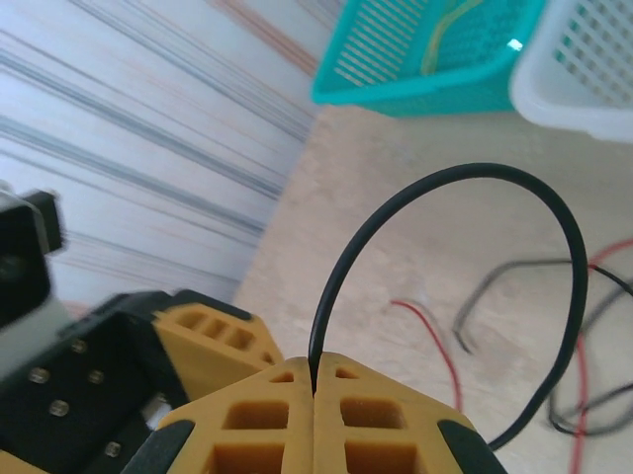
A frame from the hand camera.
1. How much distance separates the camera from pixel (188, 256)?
That's 66.2 centimeters.
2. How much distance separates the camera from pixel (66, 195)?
That's 54.5 centimeters.
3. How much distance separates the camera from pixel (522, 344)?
That's 29.5 centimeters.
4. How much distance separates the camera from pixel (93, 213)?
That's 56.9 centimeters.
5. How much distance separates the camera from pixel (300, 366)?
That's 8.4 centimeters.
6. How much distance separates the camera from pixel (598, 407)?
That's 24.9 centimeters.
